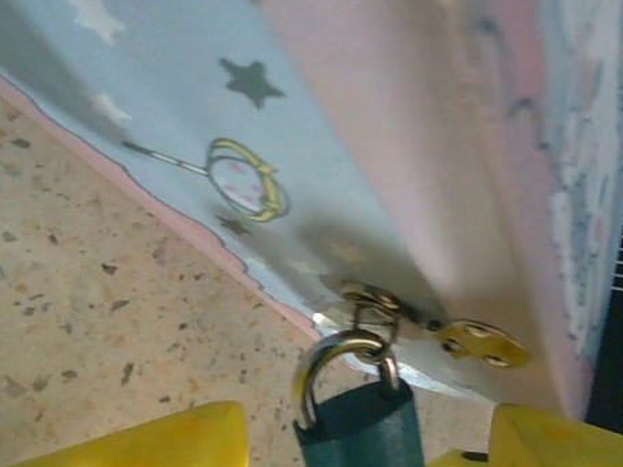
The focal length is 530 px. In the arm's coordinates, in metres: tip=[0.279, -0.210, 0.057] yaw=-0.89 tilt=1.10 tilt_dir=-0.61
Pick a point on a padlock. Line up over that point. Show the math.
Padlock: pixel (363, 445)
Where the gripper would land: (178, 370)
Error right in the image ≈ 0.009 m
Error up in the image ≈ -0.010 m
Image right, in the arm's axes = (cos(yaw), sin(yaw)) = (cos(-0.89), sin(-0.89)) = (0.629, -0.777)
Image up, in the arm's axes = (-sin(yaw), cos(yaw)) = (0.777, 0.629)
Move = error right × image right + error up × image up = 0.009 × (0.629, -0.777) + (-0.010) × (0.777, 0.629) = (-0.002, -0.013) m
Goal = tip + move = (0.279, -0.210) + (-0.002, -0.013) = (0.277, -0.223) m
Distance to move = √((-0.002)² + (-0.013)²) = 0.013 m
Lined up already (within 0.02 m)? 0.013 < 0.02, so yes
